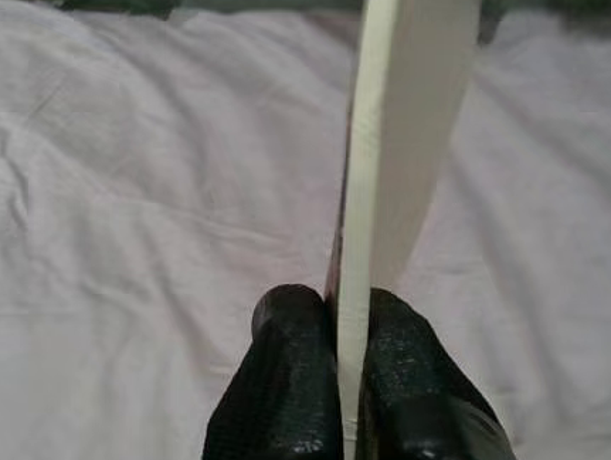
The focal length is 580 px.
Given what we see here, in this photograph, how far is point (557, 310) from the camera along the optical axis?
40.5cm

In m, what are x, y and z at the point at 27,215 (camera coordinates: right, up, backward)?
(-0.262, 0.014, -0.541)

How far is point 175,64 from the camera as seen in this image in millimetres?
770

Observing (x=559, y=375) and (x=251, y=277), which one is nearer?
(x=559, y=375)

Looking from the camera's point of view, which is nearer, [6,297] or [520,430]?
[520,430]

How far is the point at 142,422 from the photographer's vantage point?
1.166 feet

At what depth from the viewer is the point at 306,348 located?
72 millimetres

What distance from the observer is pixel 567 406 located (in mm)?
337

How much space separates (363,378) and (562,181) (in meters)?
0.51

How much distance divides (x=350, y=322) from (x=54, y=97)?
2.421 ft

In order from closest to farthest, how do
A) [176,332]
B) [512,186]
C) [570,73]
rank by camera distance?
[176,332]
[512,186]
[570,73]

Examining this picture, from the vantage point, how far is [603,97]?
2.092 feet

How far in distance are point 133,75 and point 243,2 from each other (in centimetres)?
24.4

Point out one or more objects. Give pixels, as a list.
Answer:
- board (406, 115)

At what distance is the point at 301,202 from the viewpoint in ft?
1.75

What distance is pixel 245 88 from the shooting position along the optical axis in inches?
27.93

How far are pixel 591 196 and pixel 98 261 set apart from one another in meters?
0.43

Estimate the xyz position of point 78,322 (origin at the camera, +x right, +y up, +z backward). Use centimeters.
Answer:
(-17.2, -7.1, -43.0)
